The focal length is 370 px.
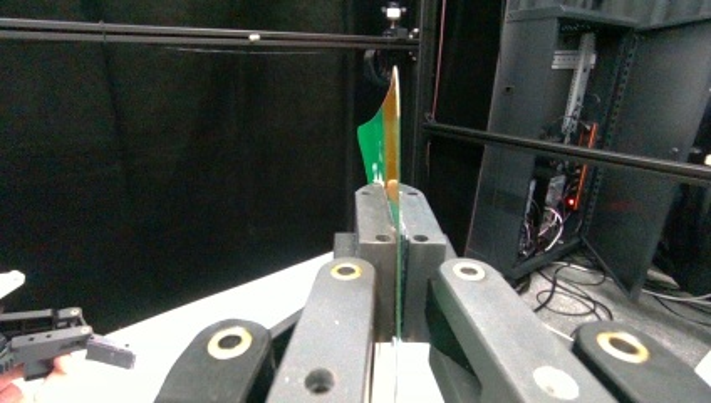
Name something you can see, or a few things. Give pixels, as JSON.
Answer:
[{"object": "pouch", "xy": [386, 133]}]

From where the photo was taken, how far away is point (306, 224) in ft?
4.73

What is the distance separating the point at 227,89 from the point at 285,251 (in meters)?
0.63

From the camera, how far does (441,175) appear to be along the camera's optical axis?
1464 mm

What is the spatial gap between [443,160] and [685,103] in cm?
79.2

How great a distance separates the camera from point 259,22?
107.3cm

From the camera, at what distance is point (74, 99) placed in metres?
0.90

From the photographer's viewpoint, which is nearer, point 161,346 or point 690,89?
point 161,346

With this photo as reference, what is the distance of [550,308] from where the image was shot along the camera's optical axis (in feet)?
5.02

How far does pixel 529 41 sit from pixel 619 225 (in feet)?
2.83

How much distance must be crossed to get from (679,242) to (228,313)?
1884 mm

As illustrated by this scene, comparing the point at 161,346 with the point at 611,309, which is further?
the point at 611,309

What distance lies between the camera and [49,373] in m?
0.29

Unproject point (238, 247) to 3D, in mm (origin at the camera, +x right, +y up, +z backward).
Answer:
(-410, -161, -1296)

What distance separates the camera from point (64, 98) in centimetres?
88.2

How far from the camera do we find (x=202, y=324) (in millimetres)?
479

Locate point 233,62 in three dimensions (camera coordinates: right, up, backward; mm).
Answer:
(-362, 420, -1091)

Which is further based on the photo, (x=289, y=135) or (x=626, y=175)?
(x=626, y=175)
